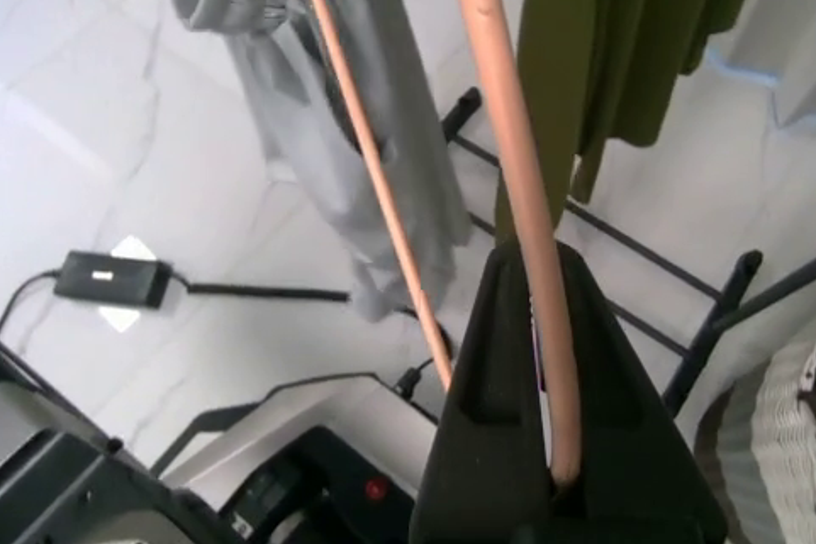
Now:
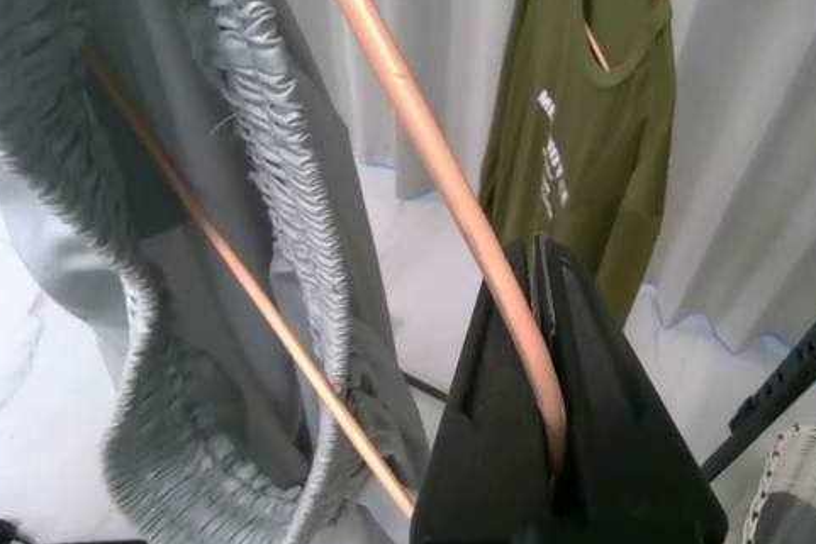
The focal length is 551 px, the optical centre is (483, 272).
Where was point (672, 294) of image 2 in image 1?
[794, 90]
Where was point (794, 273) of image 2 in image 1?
out of view
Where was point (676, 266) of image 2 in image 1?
[808, 57]
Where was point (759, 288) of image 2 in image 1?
out of view
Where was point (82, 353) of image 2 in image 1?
[197, 121]
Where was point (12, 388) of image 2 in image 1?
[145, 151]
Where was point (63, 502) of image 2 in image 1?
[203, 251]
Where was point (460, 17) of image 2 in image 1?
out of view
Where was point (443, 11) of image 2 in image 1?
out of view
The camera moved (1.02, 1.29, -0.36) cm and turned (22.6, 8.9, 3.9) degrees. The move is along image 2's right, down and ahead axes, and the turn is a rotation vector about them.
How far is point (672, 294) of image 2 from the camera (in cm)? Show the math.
Same point in image 1: (794, 90)
Lens distortion: small
Corrected for the turn = (794, 90) rotated by (-22.6, -8.9, -3.9) degrees = (672, 303)
Disparity in y = 303 - 294 = 9 px, too small to triangulate
Depth ≈ 144.7 cm
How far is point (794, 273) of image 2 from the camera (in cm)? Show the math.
Same point in image 1: out of view, so can't triangulate
Depth ≈ 121.2 cm
